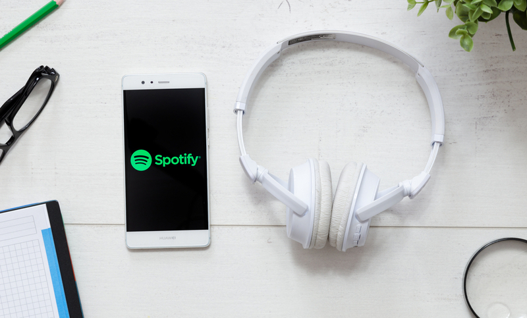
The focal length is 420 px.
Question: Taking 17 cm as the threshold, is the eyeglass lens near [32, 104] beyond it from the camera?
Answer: yes

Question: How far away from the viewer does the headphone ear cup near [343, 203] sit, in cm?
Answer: 32.1 cm

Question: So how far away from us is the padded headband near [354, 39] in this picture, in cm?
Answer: 35.5 cm

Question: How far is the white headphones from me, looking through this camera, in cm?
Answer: 32.3 cm

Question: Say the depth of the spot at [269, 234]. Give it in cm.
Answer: 36.9 cm

